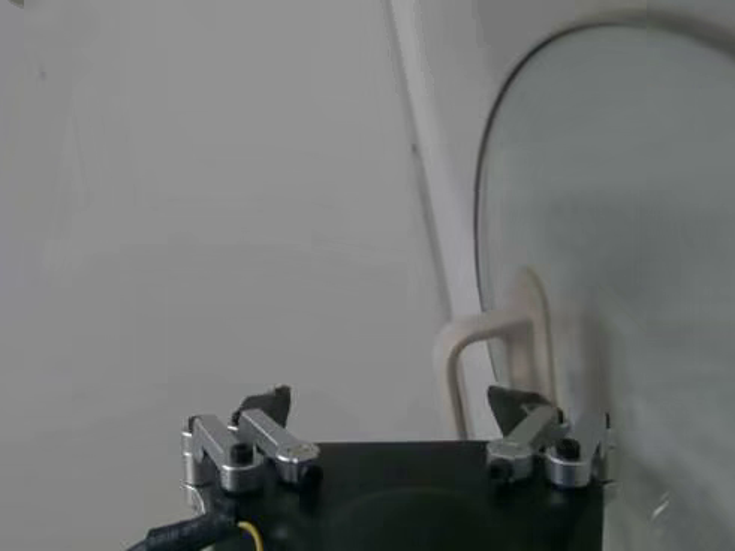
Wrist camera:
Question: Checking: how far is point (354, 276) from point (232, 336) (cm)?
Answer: The distance is about 13 centimetres.

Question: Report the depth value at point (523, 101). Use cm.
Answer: Roughly 23 centimetres from the viewpoint.

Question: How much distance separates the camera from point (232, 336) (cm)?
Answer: The depth is 47 centimetres.

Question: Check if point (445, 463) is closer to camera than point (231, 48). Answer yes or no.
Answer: Yes

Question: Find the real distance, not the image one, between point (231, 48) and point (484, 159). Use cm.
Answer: Approximately 28 centimetres.

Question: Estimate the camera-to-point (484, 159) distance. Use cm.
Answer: Point (484, 159) sits about 29 centimetres away.

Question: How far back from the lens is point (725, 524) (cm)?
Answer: The camera is 16 centimetres from point (725, 524).

